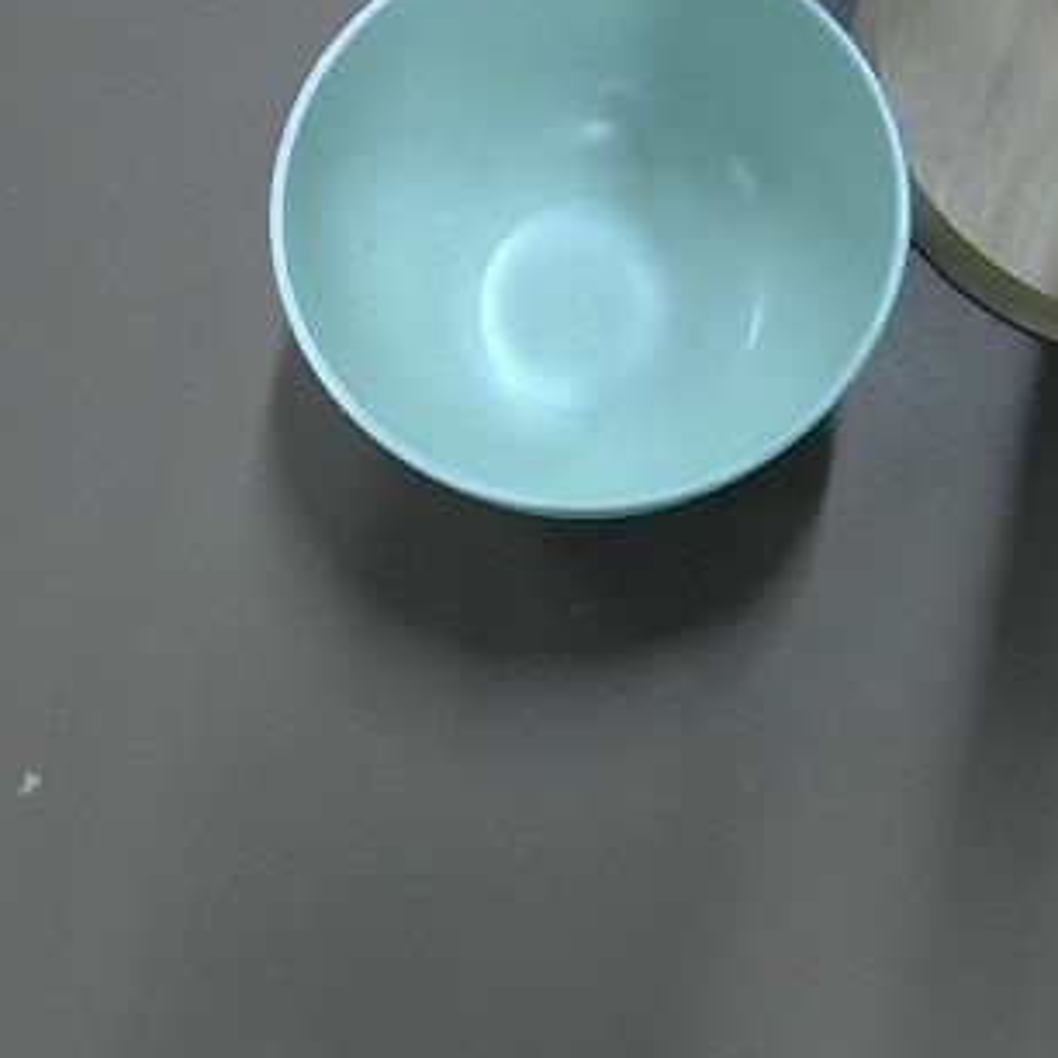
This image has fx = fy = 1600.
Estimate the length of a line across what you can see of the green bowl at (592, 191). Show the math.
Real span ≈ 13.3 cm
Opposite edges: (325, 50), (850, 378)
Apparent span = √((850 − 325)² + (378 − 50)²) = 619 px
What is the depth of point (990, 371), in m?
0.380
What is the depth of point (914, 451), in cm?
37.7
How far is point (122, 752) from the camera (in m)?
0.374
